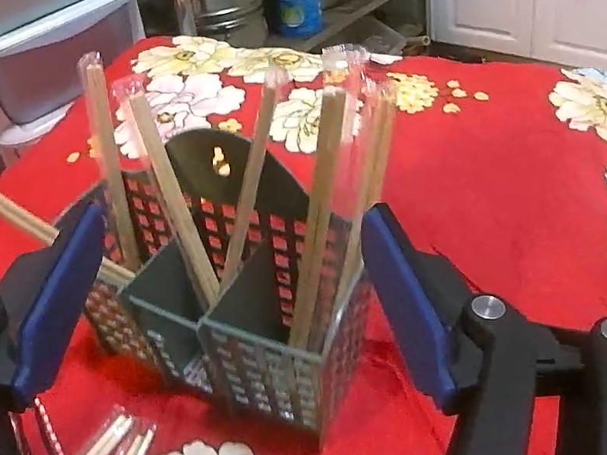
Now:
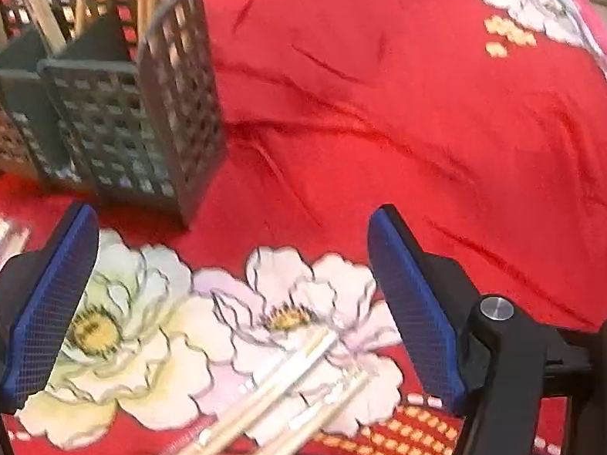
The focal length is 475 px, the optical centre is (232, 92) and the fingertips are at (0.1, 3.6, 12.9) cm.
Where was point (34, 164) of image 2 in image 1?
[161, 367]
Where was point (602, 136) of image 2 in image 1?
out of view
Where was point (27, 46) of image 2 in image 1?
[165, 266]
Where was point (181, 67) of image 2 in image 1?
[348, 334]
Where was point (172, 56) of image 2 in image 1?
[344, 333]
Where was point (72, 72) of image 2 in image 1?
[236, 337]
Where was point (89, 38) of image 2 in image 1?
[243, 278]
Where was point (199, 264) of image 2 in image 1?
out of view
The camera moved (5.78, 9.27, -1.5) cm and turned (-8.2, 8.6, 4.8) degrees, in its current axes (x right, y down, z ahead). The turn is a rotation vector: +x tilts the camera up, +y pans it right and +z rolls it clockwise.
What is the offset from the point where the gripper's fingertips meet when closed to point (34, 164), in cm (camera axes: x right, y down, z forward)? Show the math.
Match in image 1: (161, 367)
Lens distortion: too large to triangulate
Depth by eye ≈ 28.9 cm
Right of the camera ≈ -13.0 cm
Down from the camera ≈ 4.7 cm
From the fingertips = (right, down, depth) - fingertips = (-13.0, 4.7, 28.9) - (0.1, 3.6, 12.9) = (-13.1, 1.1, 16.0) cm
Between the fingers? no
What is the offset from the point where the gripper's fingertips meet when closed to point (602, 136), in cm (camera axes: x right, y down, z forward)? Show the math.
Match in image 1: out of view, so can't triangulate
Depth by eye ≈ 23.1 cm
Right of the camera ≈ 23.4 cm
Down from the camera ≈ 2.8 cm
From the fingertips = (right, down, depth) - fingertips = (23.4, 2.8, 23.1) - (0.1, 3.6, 12.9) = (23.3, -0.8, 10.2) cm
Between the fingers? no
